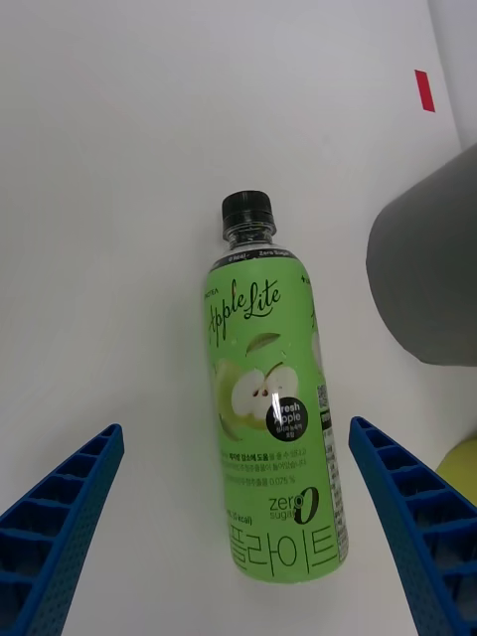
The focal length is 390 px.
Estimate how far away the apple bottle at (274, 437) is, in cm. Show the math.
Actual size ≈ 20.1 cm
Edge pixels: (240, 192), (294, 581)
Size in pixels = sqrt((294 - 240)^2 + (581 - 192)^2) = 393 px
Distance from the camera = focal length * actual size / size in pixels = 390 * 20.1 / 393 = 19.9 cm
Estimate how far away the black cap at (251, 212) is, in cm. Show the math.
Actual size ≈ 2.8 cm
Edge pixels: (223, 215), (271, 211)
Size in pixels = sqrt((271 - 223)^2 + (215 - 211)^2) = 48 px
Distance from the camera = focal length * actual size / size in pixels = 390 * 2.8 / 48 = 22.8 cm
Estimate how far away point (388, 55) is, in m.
0.382
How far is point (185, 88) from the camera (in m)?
0.273
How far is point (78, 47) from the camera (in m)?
0.245
